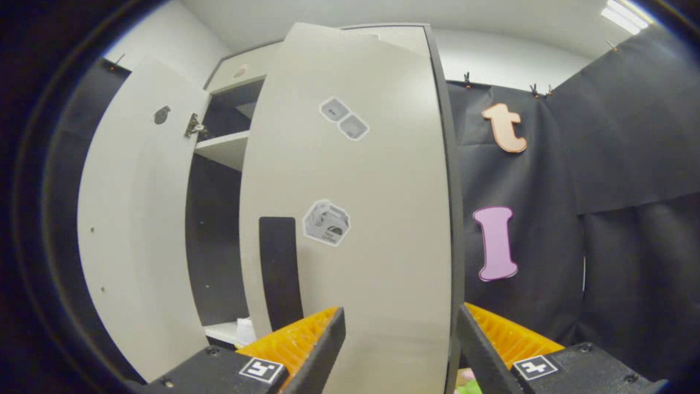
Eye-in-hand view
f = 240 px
> what depth is the spot at pixel (366,353) at
Report lengths in mm.
The spot at pixel (366,353) has a depth from the camera of 250mm.
> What is the true 3D distance from the spot at pixel (260,77) to the spot at pixel (589,251), in mm?
Measured point to point, the spot at pixel (260,77) and the spot at pixel (589,251) are 1312mm apart.
> Report the depth value at the spot at pixel (589,251). Report lengths in mm.
In camera coordinates, the spot at pixel (589,251) has a depth of 566mm.
